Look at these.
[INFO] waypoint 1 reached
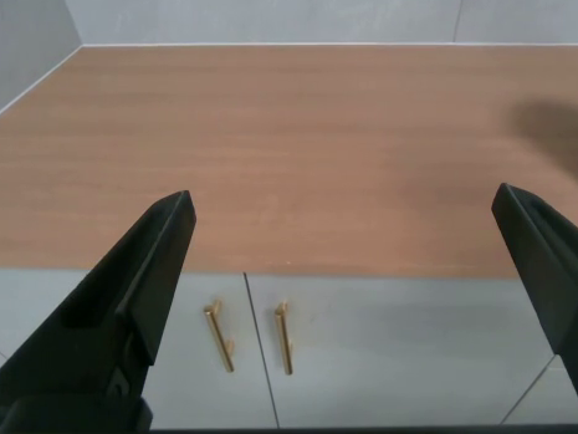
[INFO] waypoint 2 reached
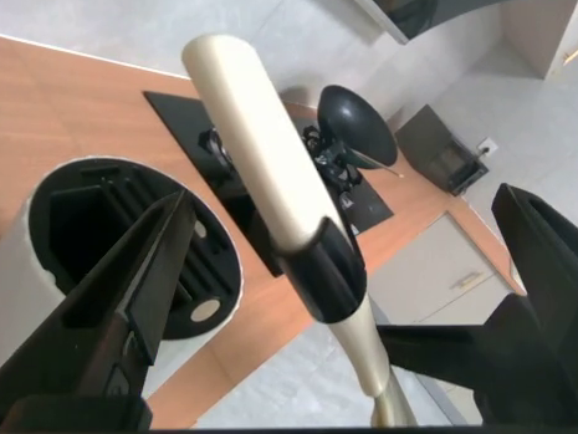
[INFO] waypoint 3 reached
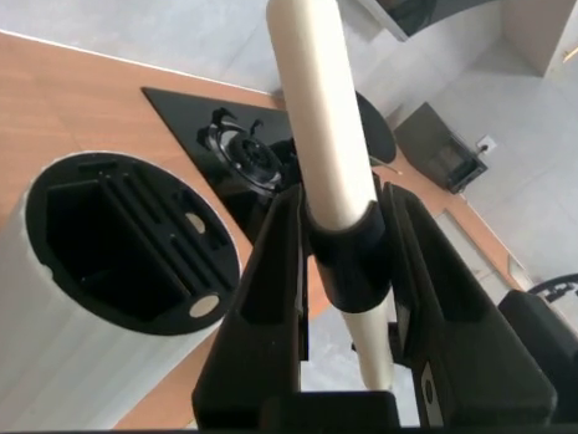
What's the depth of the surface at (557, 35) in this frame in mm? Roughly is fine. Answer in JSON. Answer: {"value_mm": 1367}
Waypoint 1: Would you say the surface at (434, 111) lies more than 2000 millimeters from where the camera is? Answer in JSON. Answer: {"value": false}
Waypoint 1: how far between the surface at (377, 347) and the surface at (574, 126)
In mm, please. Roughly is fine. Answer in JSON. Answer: {"value_mm": 454}
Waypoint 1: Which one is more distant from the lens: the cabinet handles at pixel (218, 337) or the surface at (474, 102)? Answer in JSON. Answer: {"value": "surface at (474, 102)"}
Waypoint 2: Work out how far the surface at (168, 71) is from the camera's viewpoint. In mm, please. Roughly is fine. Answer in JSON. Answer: {"value_mm": 855}
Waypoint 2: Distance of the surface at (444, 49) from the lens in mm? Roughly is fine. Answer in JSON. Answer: {"value_mm": 1593}
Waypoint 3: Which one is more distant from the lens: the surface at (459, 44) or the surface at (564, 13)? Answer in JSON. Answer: {"value": "surface at (459, 44)"}
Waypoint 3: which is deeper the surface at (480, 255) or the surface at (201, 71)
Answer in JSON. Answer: {"value": "surface at (480, 255)"}
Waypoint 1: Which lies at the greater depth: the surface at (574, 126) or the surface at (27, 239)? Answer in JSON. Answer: {"value": "surface at (574, 126)"}
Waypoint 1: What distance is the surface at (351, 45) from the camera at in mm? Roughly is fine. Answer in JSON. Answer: {"value_mm": 875}
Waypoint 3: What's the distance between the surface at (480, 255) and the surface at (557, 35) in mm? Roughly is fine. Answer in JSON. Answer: {"value_mm": 875}
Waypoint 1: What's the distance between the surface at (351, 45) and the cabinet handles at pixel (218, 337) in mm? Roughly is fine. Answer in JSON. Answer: {"value_mm": 672}
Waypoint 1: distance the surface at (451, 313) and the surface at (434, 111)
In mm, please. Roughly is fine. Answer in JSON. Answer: {"value_mm": 335}
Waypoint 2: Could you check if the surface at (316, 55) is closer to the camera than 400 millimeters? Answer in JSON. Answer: {"value": false}
